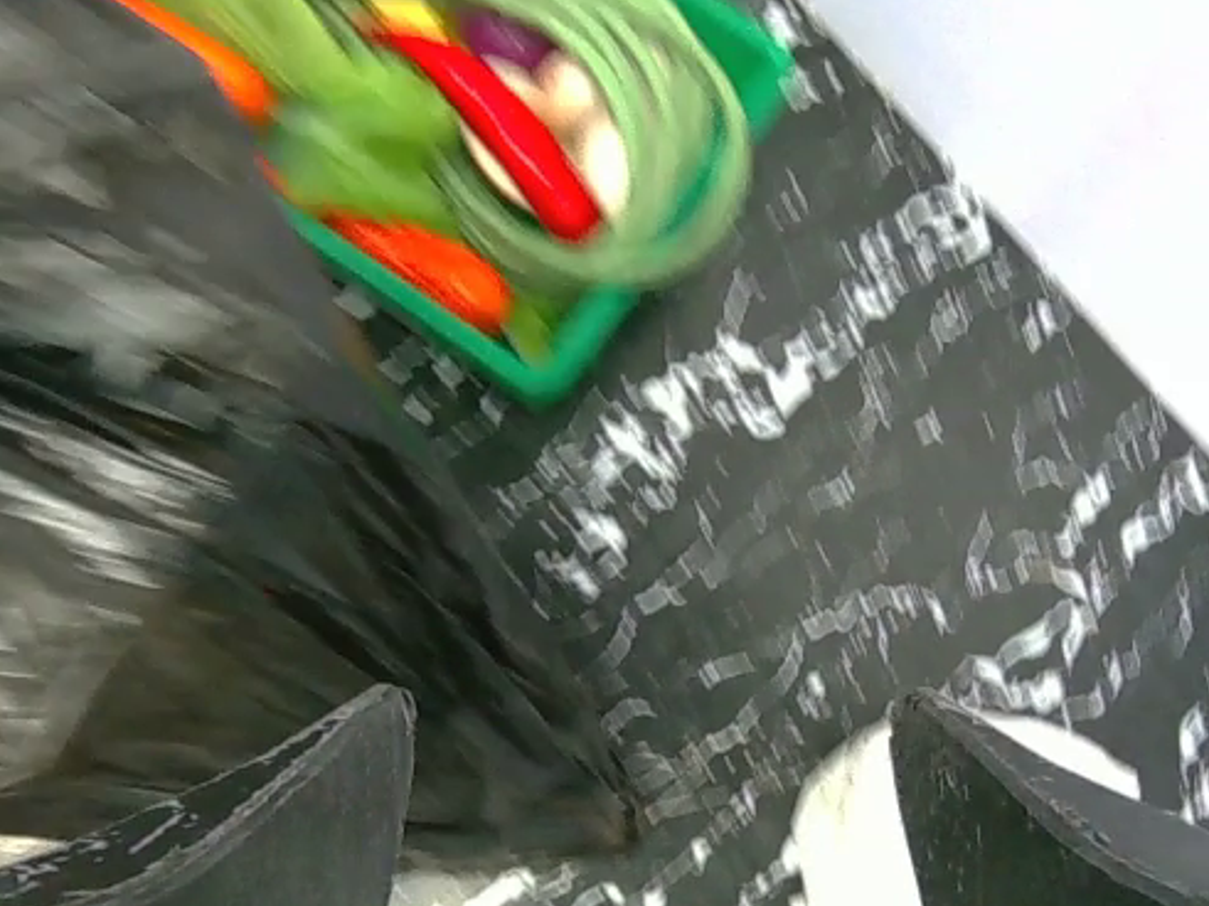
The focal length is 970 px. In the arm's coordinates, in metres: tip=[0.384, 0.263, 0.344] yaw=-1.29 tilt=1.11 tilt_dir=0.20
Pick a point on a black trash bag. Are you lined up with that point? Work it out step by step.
Black trash bag: at (161, 530)
Where the gripper would land if it went straight down: (566, 780)
Error right in the picture ≈ -0.093 m
Error up in the picture ≈ 0.041 m
Picture right, in the arm's axes = (cos(yaw), sin(yaw)) = (cos(-1.29), sin(-1.29)) = (0.277, -0.961)
Picture up, in the arm's axes = (-sin(yaw), cos(yaw)) = (0.961, 0.277)
Move = error right · picture right + error up · picture up = -0.093 · (0.277, -0.961) + 0.041 · (0.961, 0.277) = (0.014, 0.101) m
Goal = tip + move = (0.384, 0.263) + (0.014, 0.101) = (0.398, 0.364) m
Length of the move = √(0.014² + 0.101²) = 0.102 m
Lined up (within 0.02 m)? 0.102 ≥ 0.02, so no
